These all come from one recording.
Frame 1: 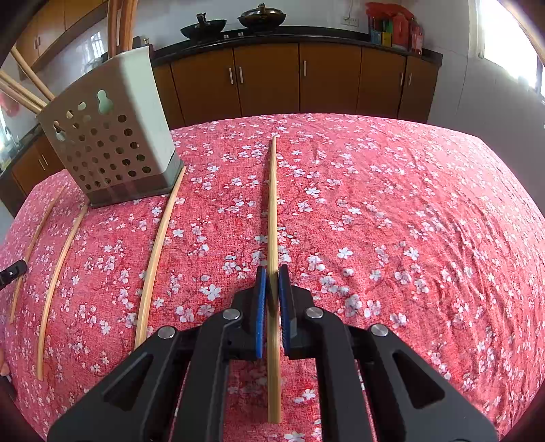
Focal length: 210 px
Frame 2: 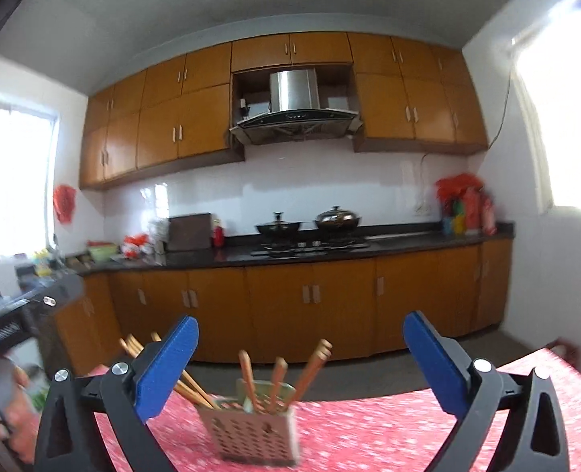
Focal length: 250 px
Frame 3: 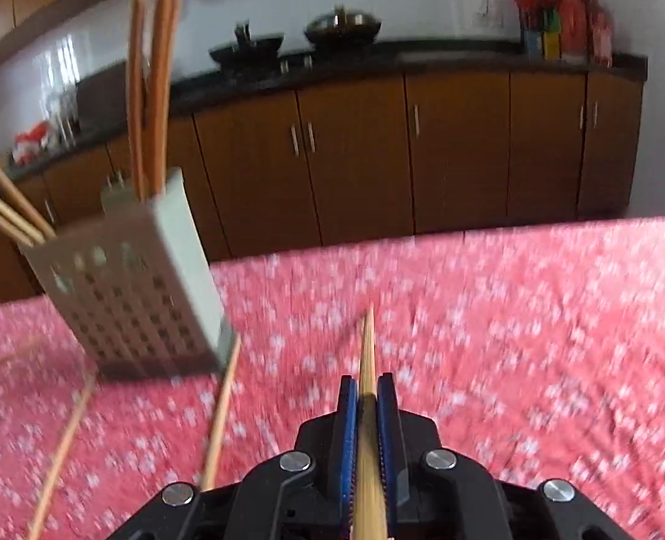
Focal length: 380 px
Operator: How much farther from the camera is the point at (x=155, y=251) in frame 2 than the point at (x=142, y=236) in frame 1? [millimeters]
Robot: 1759
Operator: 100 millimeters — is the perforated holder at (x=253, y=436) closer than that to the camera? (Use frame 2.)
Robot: no
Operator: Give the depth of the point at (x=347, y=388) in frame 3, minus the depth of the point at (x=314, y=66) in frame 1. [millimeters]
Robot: -878
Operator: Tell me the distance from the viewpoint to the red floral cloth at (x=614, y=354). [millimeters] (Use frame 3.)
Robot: 223
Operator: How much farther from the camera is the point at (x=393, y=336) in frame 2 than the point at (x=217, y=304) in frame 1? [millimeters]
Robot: 1263
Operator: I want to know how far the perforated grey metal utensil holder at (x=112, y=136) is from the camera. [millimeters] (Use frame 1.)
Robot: 131
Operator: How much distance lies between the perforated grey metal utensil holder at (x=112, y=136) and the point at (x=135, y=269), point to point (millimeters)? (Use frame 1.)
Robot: 115
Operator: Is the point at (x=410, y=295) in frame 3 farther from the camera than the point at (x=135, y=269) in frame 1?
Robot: yes
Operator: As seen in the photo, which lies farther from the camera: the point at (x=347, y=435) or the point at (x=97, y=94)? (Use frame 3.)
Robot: point at (x=97, y=94)
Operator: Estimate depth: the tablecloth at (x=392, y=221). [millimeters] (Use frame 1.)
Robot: 151
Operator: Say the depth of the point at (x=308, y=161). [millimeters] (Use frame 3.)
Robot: 1327
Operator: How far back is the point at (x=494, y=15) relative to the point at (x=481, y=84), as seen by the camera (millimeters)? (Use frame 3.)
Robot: 291
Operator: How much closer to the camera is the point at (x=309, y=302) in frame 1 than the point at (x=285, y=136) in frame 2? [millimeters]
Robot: 1655
